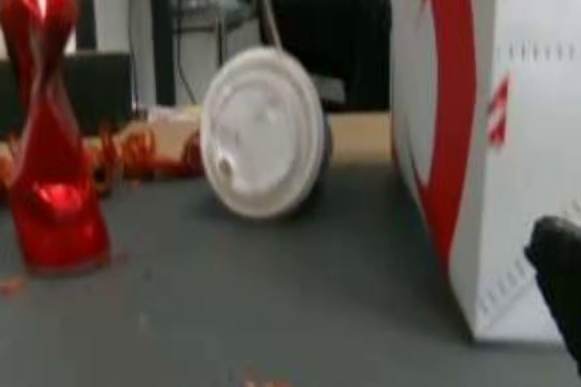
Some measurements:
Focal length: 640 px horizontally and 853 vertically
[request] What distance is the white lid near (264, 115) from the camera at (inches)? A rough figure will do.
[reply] 18 in.
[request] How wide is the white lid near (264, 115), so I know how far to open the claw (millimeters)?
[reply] 88 mm.
